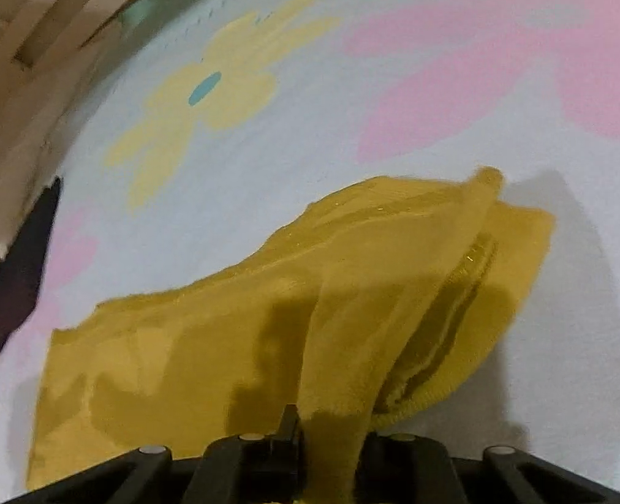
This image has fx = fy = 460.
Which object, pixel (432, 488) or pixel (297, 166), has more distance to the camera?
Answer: pixel (297, 166)
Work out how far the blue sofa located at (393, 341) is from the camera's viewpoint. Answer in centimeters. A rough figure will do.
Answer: Not in this picture.
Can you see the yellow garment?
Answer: Yes.
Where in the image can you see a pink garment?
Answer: Not in the image.
